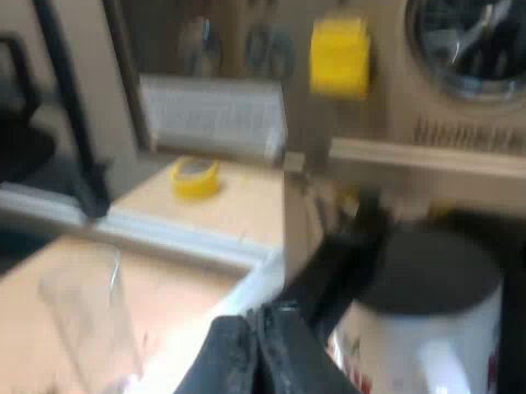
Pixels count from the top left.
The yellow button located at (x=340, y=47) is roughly 0.021 meters across.
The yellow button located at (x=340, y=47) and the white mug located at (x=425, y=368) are 0.149 meters apart.
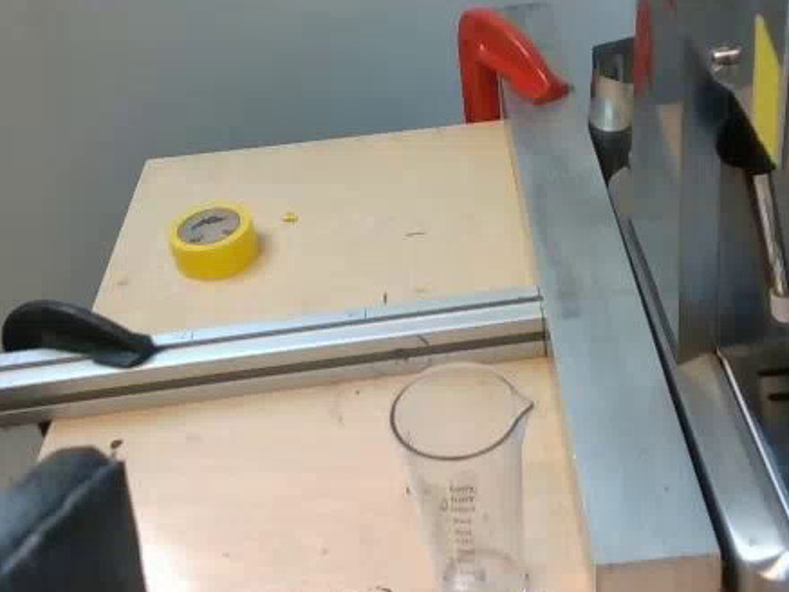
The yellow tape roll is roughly 0.054 meters across.
